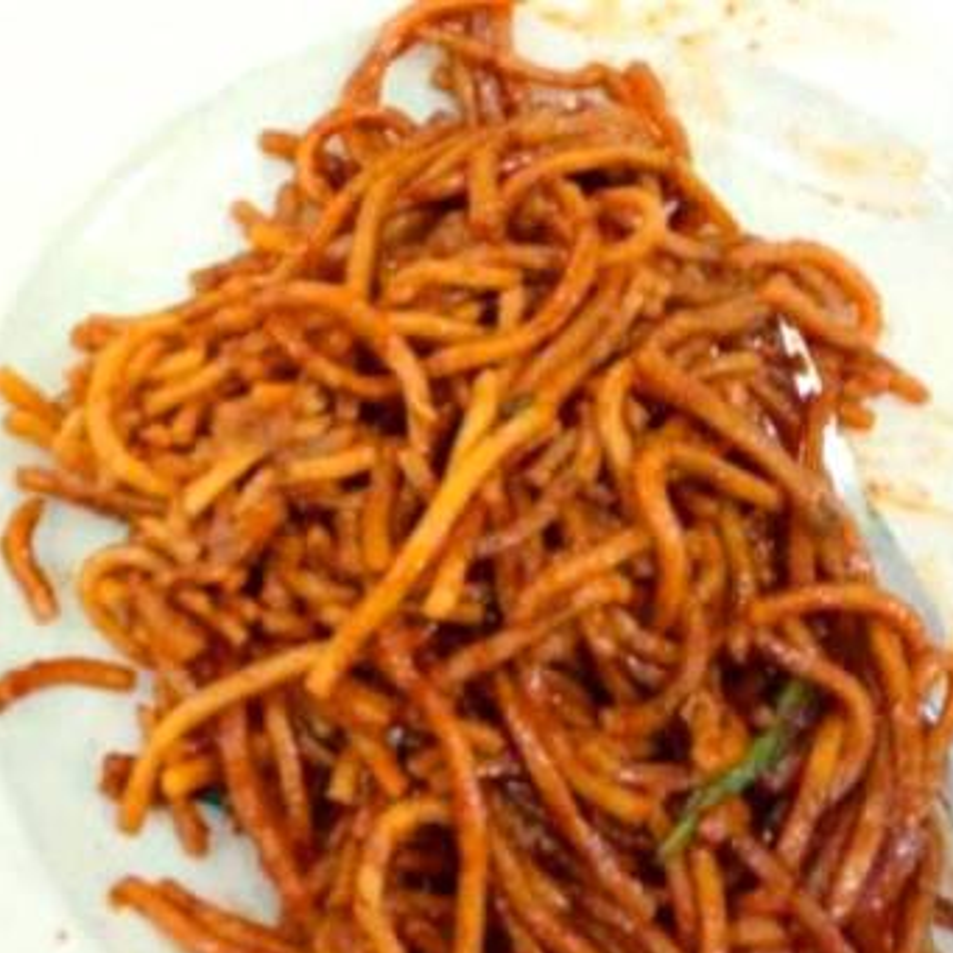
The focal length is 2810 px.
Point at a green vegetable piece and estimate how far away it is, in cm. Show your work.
Location: (741, 769)
Edges: (660, 859), (811, 688)
Apparent span = sqrt((811 - 660)**2 + (859 - 688)**2) = 228 px
Real span ~ 3.4 cm
Distance from the camera = focal length * real span / apparent span = 2810 * 3.4 / 228 = 41.9 cm
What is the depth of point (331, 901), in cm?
41.7
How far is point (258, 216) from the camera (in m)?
0.457
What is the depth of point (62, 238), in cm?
44.6
